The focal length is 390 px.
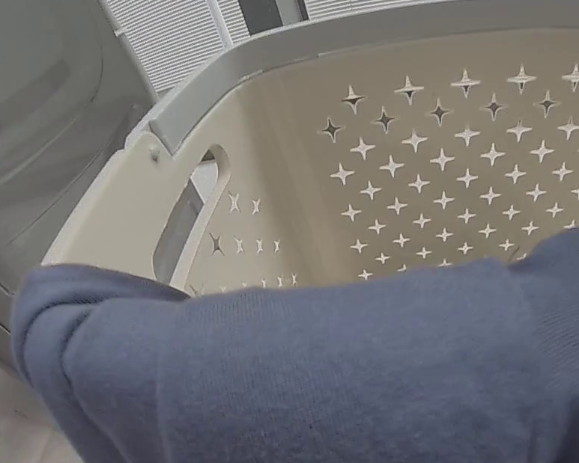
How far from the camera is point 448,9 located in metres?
0.226

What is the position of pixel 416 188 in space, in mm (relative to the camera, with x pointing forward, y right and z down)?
(315, 104, -38)

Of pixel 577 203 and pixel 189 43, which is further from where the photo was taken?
pixel 189 43

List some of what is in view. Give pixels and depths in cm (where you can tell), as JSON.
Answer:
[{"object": "blue garment", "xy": [362, 404]}, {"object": "laundry basket", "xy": [486, 25], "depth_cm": 22.8}]

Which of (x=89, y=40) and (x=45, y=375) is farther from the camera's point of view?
(x=89, y=40)

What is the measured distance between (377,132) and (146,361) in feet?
0.854

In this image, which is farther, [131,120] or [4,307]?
[131,120]

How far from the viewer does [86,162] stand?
1.348 feet

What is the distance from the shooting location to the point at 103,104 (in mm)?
439

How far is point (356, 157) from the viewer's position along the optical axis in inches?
12.00

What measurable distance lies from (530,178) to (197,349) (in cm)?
31.0

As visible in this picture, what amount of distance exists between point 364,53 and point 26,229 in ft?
1.072

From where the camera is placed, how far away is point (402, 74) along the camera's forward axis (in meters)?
0.261

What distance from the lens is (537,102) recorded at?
24.8 centimetres

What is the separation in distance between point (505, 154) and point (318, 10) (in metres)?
0.632

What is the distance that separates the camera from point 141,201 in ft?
0.559

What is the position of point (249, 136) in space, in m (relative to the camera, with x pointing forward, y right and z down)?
(0.276, -0.028, -0.067)

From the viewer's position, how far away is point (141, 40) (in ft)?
2.737
